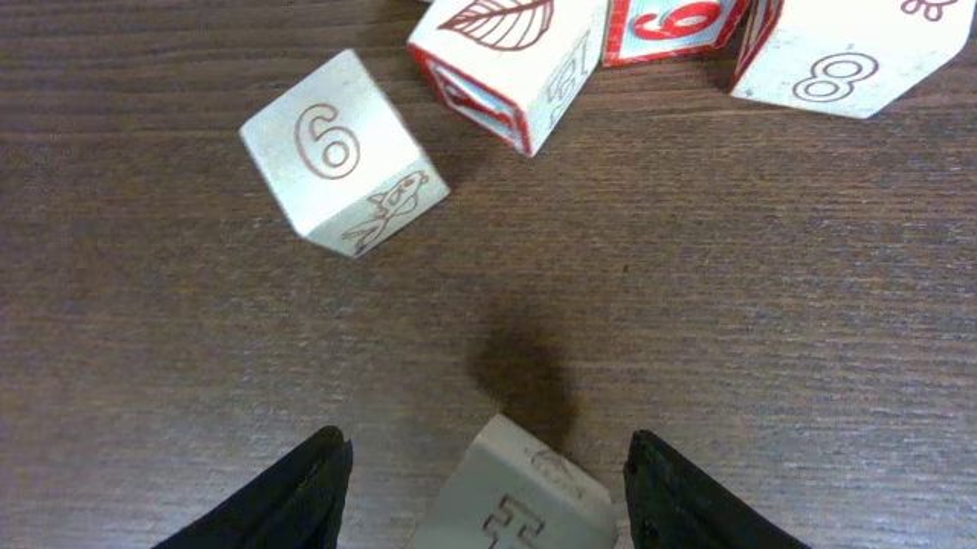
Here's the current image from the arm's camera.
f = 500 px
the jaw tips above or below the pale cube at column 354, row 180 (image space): below
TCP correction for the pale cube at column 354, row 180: left: 1.1 inches, then up: 1.8 inches
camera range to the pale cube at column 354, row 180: 4.1 inches
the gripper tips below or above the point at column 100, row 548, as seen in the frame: above
